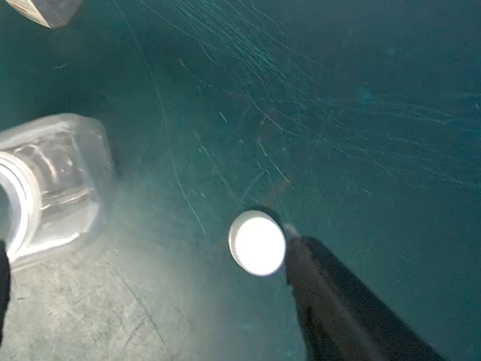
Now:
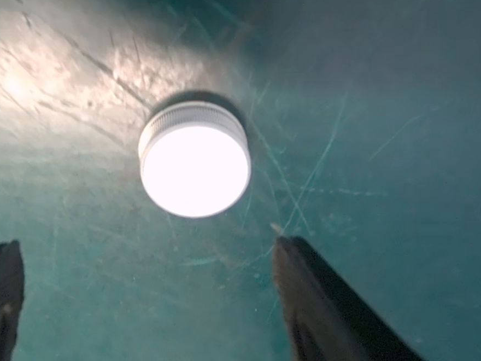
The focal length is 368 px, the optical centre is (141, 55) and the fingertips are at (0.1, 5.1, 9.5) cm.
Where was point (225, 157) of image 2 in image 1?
[271, 239]
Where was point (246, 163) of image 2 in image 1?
[284, 247]
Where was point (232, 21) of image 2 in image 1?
[282, 176]
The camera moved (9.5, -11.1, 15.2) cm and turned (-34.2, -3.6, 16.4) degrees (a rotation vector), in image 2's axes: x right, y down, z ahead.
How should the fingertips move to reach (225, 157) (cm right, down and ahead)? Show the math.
Match in image 1: (271, 239)
Lens distortion: small, but non-square pixels can throw off triangulation
Depth by eye ≈ 12.9 cm
Right of the camera ≈ 2.9 cm
Down from the camera ≈ 3.3 cm
From the fingertips = (right, down, depth) − fingertips = (2.9, 3.3, 12.9) − (0.1, 5.1, 9.5) = (2.8, -1.8, 3.4) cm
Would the fingertips close on that exact spot? no
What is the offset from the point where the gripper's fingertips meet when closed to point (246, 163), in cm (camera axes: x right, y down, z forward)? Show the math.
Match in image 1: (284, 247)
Lens distortion: small, but non-square pixels can throw off triangulation
Depth by eye ≈ 12.9 cm
Right of the camera ≈ 3.7 cm
Down from the camera ≈ 3.5 cm
From the fingertips = (right, down, depth) − fingertips = (3.7, 3.5, 12.9) − (0.1, 5.1, 9.5) = (3.6, -1.6, 3.4) cm
Would the fingertips close on that exact spot? no
